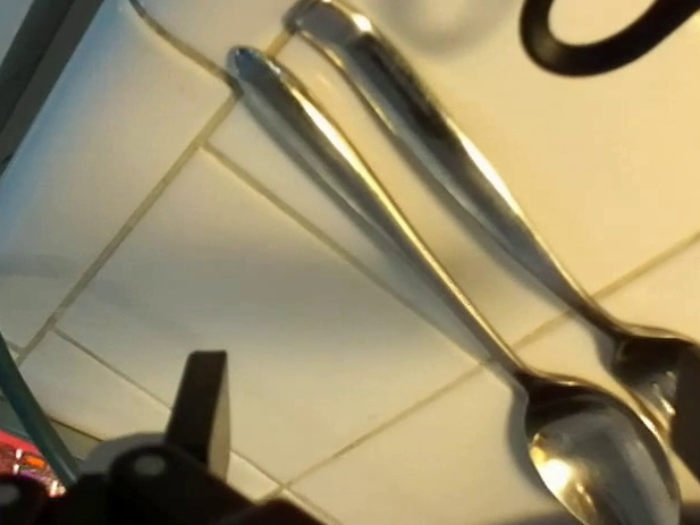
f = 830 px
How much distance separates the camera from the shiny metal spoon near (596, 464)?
10.1 in
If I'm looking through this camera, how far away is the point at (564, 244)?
8.8 in
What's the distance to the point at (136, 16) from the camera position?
8.1 in
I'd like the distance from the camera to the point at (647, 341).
9.2 in
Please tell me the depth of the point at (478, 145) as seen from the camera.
8.3 in
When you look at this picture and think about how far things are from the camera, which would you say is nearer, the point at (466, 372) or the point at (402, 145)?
the point at (402, 145)
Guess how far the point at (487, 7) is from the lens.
7.4 in
